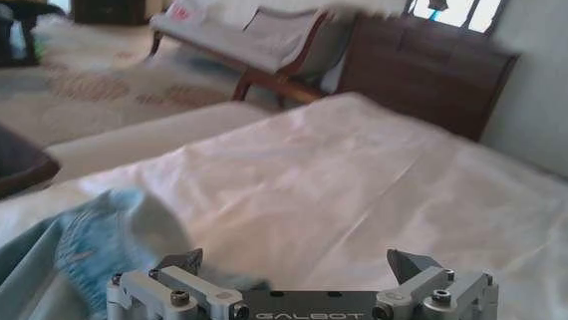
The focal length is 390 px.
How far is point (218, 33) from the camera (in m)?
3.554
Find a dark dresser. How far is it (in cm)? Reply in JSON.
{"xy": [437, 74], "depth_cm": 278.7}
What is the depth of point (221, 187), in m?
0.801
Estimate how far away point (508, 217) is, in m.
0.991
